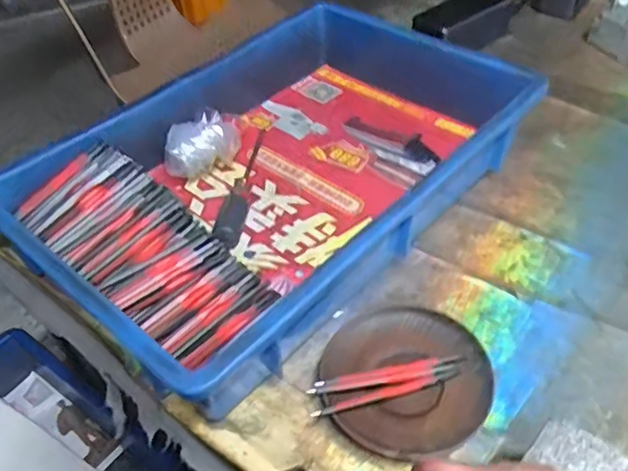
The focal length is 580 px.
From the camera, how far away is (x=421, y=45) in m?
0.600

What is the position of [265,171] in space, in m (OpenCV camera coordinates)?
(-0.047, -0.062, 0.564)

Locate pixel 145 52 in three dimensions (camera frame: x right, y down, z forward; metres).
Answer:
(-0.297, -0.322, 1.026)

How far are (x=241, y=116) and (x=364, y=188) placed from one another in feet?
0.540

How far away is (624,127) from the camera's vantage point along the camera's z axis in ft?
2.006

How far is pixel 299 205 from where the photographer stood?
537 mm

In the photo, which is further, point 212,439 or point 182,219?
point 182,219

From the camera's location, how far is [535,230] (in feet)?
1.659

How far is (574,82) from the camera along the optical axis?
0.670 meters

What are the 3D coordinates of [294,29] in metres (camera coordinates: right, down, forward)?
(-0.023, -0.229, 0.653)

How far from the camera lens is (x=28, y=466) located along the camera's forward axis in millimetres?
603

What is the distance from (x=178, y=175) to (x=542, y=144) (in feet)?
1.193

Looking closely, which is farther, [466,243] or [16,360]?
[16,360]

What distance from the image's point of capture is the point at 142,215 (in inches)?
18.14

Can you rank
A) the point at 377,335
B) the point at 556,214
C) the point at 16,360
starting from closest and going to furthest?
the point at 377,335 → the point at 556,214 → the point at 16,360

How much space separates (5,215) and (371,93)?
0.395m

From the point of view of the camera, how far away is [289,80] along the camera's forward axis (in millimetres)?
674

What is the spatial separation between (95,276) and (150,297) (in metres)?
0.046

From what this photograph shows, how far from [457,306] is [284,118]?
11.56 inches

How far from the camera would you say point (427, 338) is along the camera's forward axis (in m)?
0.422

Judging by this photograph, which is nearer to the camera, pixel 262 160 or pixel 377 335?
pixel 377 335

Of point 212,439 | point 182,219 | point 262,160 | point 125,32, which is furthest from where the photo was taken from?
point 125,32

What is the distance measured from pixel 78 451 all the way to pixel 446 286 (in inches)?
16.84
